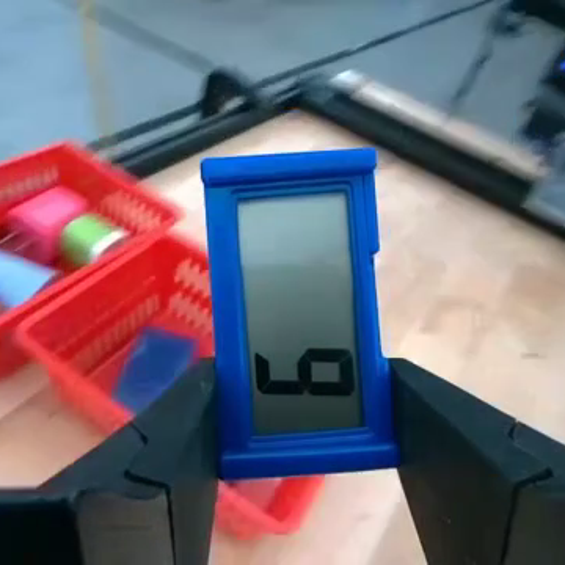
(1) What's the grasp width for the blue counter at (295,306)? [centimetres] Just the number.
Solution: 3.2
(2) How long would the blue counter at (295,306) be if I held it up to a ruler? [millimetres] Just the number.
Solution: 60
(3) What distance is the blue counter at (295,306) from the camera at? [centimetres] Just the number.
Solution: 9.9
